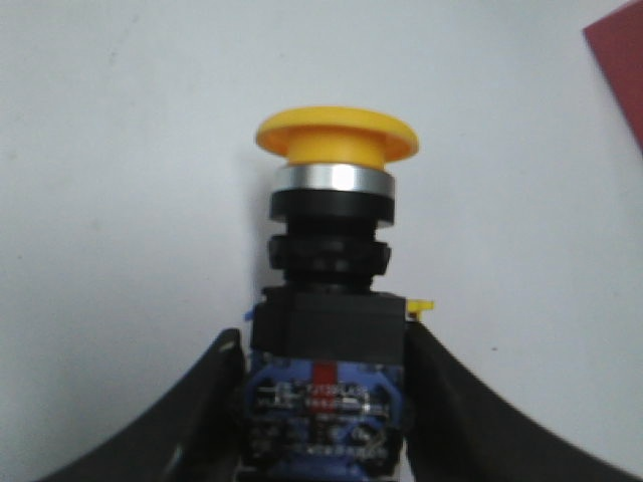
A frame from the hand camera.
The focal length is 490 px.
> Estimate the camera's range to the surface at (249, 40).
15.2 centimeters
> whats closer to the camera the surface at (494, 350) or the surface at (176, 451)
The surface at (176, 451)
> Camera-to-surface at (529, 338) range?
18.0 centimeters
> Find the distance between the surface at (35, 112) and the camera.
13.3 centimeters
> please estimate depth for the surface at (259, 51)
15.3 centimeters
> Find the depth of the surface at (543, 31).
18.6 centimeters
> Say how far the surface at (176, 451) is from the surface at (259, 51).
12.0 centimeters
